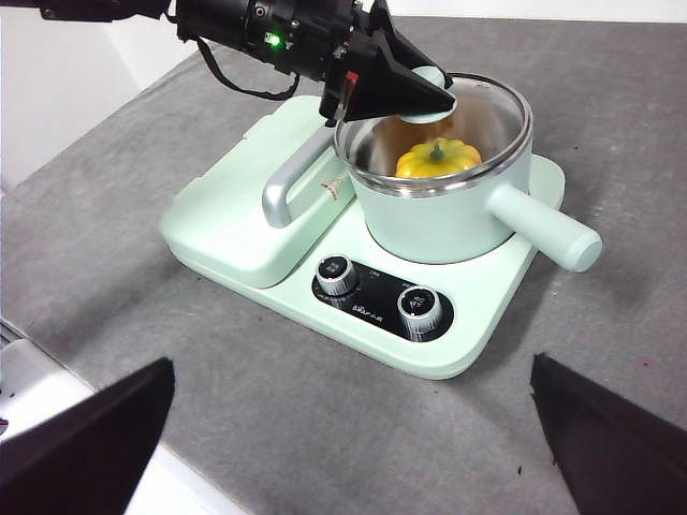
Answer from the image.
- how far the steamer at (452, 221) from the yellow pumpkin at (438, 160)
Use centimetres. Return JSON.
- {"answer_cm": 7.5}
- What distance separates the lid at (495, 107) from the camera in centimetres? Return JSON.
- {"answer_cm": 41.6}
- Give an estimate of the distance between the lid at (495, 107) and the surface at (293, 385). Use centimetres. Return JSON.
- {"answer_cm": 30.3}
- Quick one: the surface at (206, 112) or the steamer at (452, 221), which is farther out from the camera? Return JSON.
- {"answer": "surface at (206, 112)"}
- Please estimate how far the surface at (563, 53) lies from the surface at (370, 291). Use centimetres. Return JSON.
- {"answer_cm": 49.4}
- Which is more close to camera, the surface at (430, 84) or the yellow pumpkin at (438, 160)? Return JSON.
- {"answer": "surface at (430, 84)"}
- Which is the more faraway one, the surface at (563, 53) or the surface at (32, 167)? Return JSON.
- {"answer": "surface at (32, 167)"}
